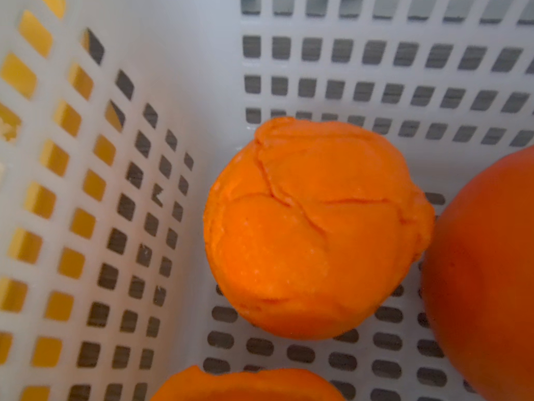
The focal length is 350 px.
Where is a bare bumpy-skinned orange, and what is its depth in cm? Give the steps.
Pixel: (319, 217)
Edge pixels: (238, 311), (384, 139)
Apparent span = sqrt((384 - 238)^2 + (311 - 139)^2) = 226 px
Real span ≈ 6.0 cm
Depth = focal length * real span / apparent span = 350 * 6.0 / 226 = 9.3 cm
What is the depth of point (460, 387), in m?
0.13
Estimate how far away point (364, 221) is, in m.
0.09
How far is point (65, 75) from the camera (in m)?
0.09
